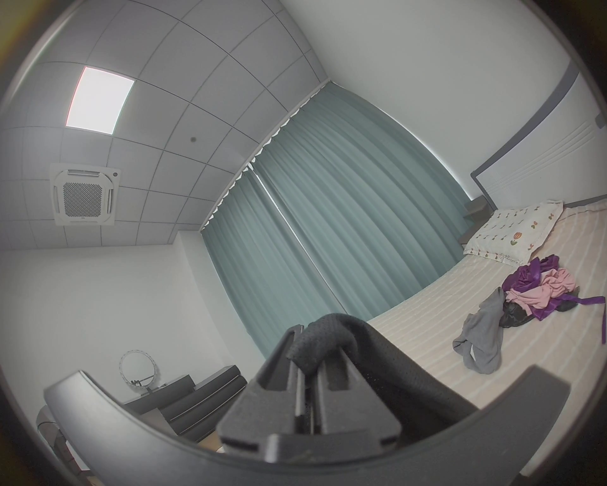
Q: Next: the spot at (376, 257) or the spot at (295, 128), which is closer to the camera?
A: the spot at (376, 257)
Q: Measure the spot at (285, 273) to the spot at (325, 289), straight line.
A: approximately 0.53 m
Q: The spot at (285, 273) and the spot at (427, 218): which is further from the camera?
A: the spot at (285, 273)
